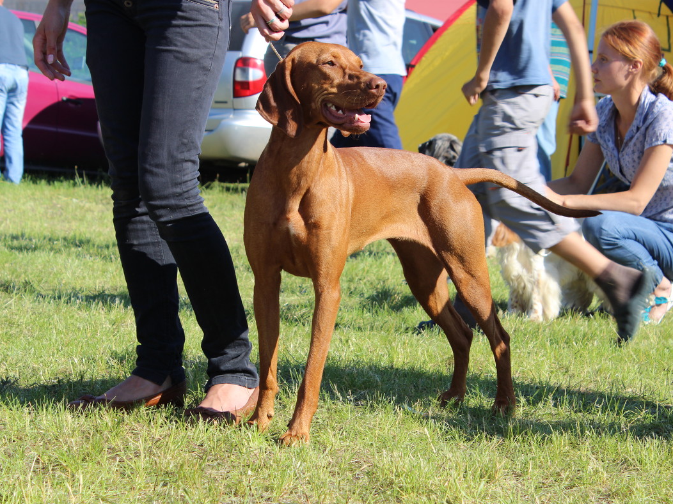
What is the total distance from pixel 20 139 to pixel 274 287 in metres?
12.1

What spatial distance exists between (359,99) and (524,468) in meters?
1.31

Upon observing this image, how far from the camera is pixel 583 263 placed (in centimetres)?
684

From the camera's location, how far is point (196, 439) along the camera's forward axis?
15.0 ft

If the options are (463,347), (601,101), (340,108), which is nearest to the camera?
(340,108)

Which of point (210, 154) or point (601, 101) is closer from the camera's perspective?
point (601, 101)

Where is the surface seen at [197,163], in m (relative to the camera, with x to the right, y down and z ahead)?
(-0.47, -0.30, 4.74)

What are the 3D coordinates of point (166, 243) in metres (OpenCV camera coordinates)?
(-0.60, -0.03, 4.96)

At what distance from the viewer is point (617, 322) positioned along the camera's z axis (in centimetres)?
710

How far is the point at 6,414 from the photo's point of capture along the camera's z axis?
477 centimetres

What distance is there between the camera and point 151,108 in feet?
14.3

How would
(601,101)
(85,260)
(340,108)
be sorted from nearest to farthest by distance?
(340,108), (601,101), (85,260)

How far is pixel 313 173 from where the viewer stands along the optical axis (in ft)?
14.7

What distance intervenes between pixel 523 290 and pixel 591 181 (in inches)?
36.0

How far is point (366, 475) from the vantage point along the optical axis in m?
4.32

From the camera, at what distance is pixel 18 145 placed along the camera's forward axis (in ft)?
53.0

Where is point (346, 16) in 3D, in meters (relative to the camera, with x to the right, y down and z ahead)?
(0.07, -1.60, 9.51)

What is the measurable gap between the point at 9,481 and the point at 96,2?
5.39 feet

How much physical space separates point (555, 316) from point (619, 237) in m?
1.20

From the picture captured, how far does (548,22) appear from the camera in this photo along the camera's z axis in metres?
7.13

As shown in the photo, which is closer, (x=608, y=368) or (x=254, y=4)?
(x=254, y=4)

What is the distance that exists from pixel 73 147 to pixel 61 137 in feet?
0.63

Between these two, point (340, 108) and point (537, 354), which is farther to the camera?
point (537, 354)
